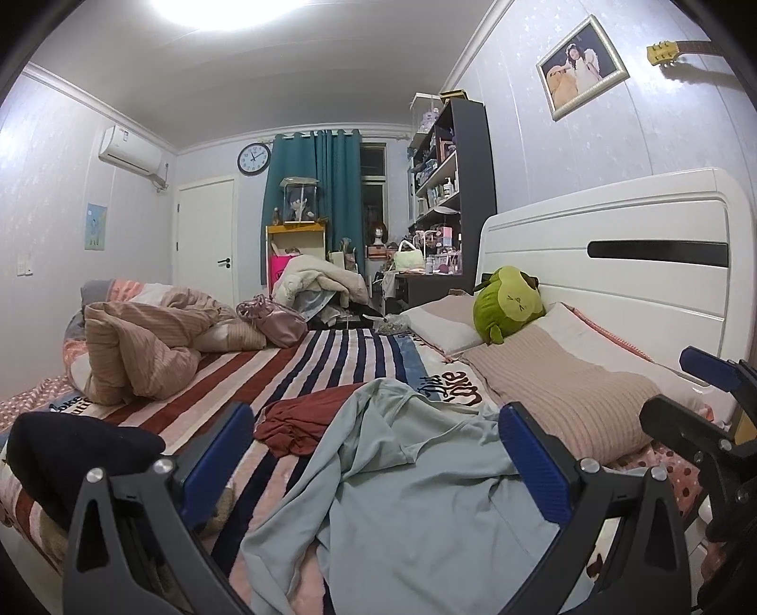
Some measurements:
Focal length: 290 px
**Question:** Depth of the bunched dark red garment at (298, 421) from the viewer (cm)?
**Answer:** Approximately 51.8cm.

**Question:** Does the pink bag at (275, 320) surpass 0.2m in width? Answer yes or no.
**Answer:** No.

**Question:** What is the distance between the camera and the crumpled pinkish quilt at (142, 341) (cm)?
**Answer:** Approximately 56.2cm.

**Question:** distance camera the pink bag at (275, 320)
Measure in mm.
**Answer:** Approximately 1143mm.

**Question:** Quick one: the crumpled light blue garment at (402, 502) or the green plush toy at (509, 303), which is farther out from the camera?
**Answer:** The green plush toy.

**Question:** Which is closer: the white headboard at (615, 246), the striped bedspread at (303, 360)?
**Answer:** The white headboard.

